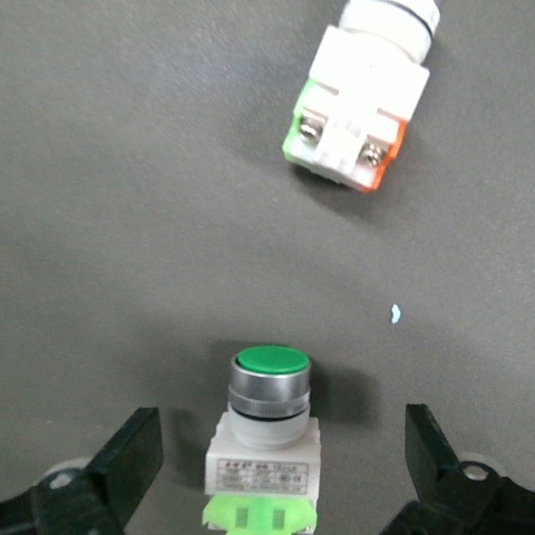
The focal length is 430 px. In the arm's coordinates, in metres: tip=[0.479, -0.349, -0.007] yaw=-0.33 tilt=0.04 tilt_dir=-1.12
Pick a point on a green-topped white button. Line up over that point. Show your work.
Green-topped white button: at (270, 433)
Where the gripper would land: (285, 435)
Error right in the image ≈ -0.004 m
Error up in the image ≈ 0.014 m
Image right, in the arm's axes = (cos(yaw), sin(yaw)) = (cos(-0.33), sin(-0.33)) = (0.946, -0.324)
Image up, in the arm's axes = (-sin(yaw), cos(yaw)) = (0.324, 0.946)
Move = error right × image right + error up × image up = -0.004 × (0.946, -0.324) + 0.014 × (0.324, 0.946) = (0.001, 0.015) m
Goal = tip + move = (0.479, -0.349) + (0.001, 0.015) = (0.480, -0.334) m
Distance to move = √(0.001² + 0.015²) = 0.015 m
Lined up to begin with (within 0.02 m)? 0.015 < 0.02, so yes
